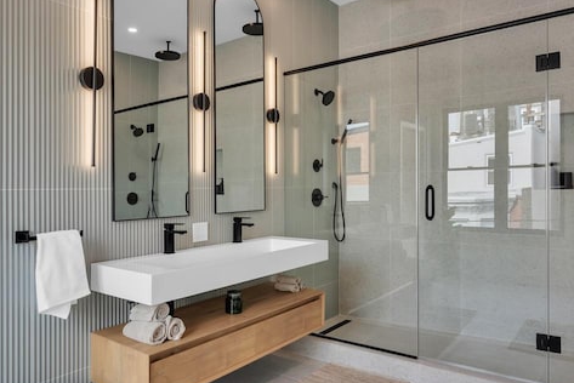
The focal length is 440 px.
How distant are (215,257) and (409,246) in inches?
58.1

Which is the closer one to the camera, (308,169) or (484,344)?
(484,344)

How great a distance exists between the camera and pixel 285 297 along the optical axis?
9.13ft

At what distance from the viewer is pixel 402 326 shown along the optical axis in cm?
317

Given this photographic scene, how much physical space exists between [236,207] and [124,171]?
2.88ft

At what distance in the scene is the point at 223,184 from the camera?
9.12 feet

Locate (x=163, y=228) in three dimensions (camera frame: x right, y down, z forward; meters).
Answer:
(-0.69, 0.20, 2.40)

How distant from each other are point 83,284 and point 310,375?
165 centimetres

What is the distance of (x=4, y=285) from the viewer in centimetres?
172

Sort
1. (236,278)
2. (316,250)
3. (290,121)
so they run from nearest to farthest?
1. (236,278)
2. (316,250)
3. (290,121)

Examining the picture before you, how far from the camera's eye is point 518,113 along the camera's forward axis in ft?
8.95

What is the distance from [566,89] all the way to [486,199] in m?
0.77

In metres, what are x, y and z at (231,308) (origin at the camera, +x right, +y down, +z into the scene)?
(-0.31, 0.64, 2.40)

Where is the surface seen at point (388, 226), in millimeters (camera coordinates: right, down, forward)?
(752, 257, 3312)

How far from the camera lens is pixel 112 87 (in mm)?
2103

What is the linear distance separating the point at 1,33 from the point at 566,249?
3.10 m

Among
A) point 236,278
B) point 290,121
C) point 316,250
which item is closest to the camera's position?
point 236,278

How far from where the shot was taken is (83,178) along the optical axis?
2.00 metres

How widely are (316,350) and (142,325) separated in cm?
160

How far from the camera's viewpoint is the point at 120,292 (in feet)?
6.09

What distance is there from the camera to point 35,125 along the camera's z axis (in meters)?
1.82

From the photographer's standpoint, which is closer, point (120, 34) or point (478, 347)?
point (120, 34)
